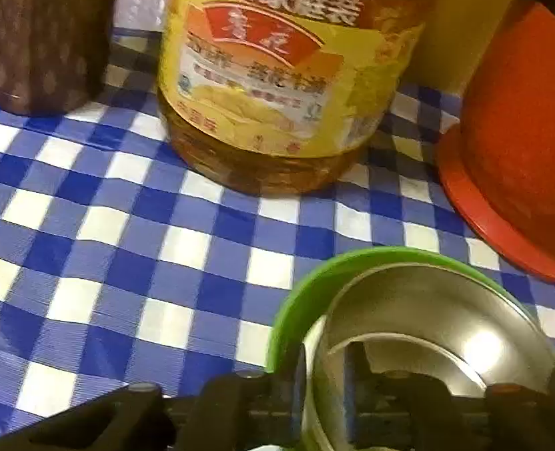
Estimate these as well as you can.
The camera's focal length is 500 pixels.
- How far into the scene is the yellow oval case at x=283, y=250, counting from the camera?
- This photo doesn't show any yellow oval case.
- For my depth test, please say which of the spot at x=430, y=163 and the spot at x=135, y=207 is the farther object.
- I think the spot at x=430, y=163.
- Point to the worktop, then give the depth in inches.
- x=10, y=243, 10.9 in
- What's the camera's distance to the spot at x=261, y=111?
- Estimated at 11.5 in.
- What distance is the big oil bottle at x=303, y=29 from the camera at?
- Somewhere near 9.9 in.
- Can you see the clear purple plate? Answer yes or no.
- No.
